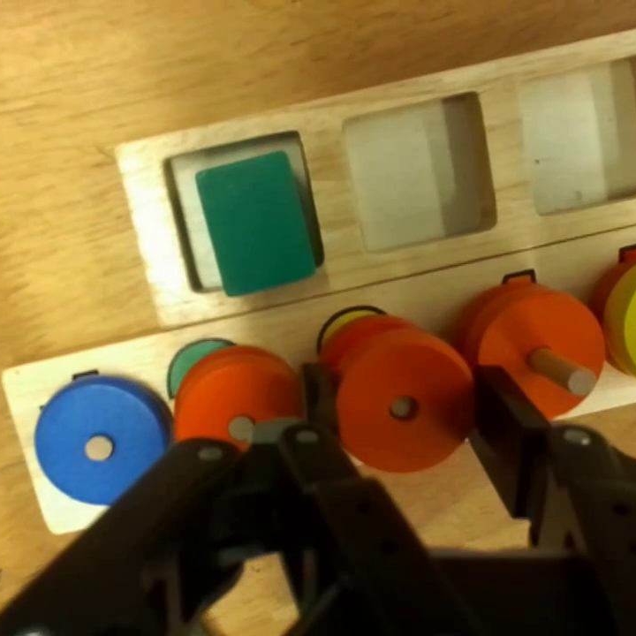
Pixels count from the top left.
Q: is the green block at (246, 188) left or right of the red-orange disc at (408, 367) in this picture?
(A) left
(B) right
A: (A)
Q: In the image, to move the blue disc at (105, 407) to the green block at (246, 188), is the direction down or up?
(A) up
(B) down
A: (A)
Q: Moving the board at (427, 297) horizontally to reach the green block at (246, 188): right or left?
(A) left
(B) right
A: (A)
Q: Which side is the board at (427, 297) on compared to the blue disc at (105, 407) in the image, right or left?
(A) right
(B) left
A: (A)
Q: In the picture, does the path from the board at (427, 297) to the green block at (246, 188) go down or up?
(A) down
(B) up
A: (B)
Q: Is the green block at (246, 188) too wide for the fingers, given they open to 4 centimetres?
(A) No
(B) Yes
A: (A)
